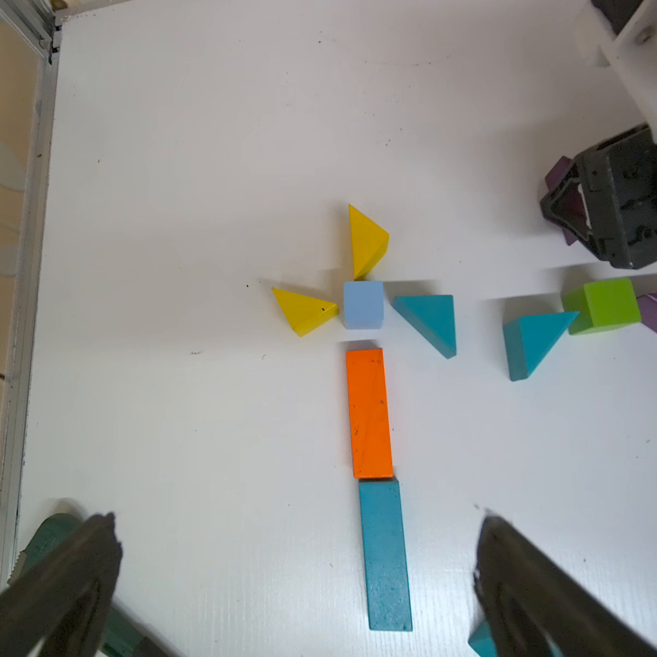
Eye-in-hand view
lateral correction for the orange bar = Right
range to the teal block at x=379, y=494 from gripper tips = 190 millimeters
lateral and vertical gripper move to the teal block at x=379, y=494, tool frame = Right 60 millimeters; down 132 millimeters
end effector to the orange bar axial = 160 millimeters
